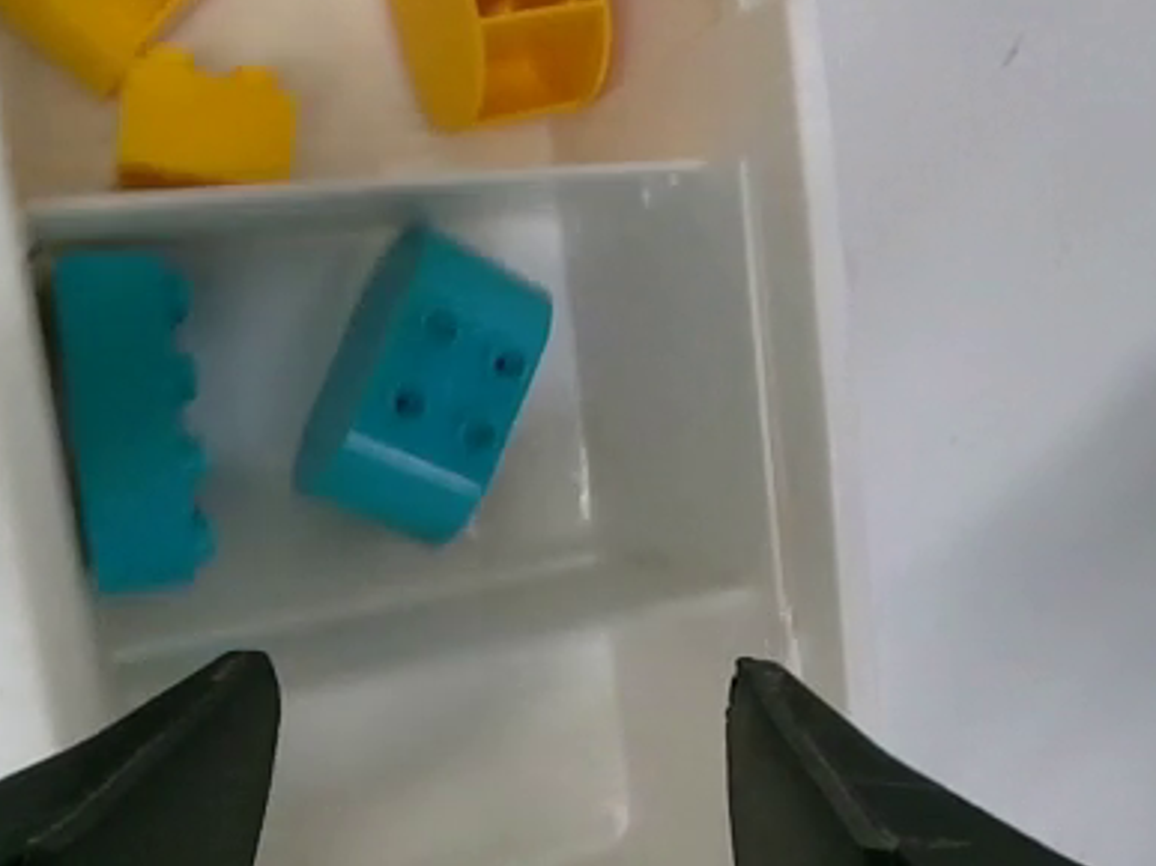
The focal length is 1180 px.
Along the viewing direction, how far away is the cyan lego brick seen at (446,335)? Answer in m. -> about 0.23m
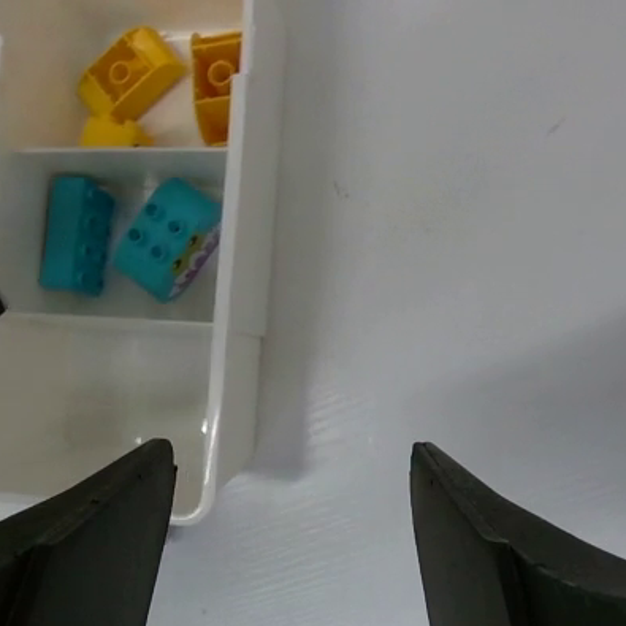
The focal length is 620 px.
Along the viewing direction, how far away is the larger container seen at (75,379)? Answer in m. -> about 0.38m
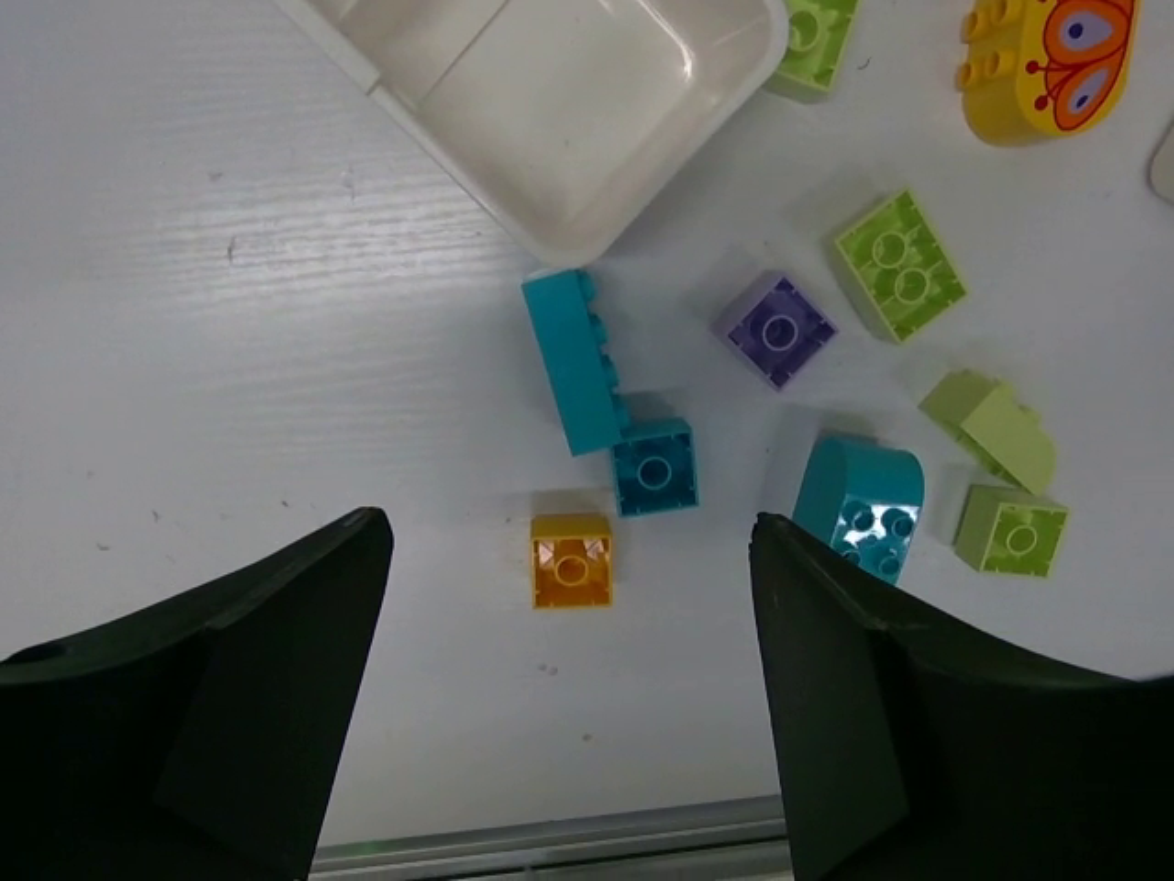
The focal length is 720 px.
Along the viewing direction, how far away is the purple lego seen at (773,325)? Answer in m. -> about 0.26m
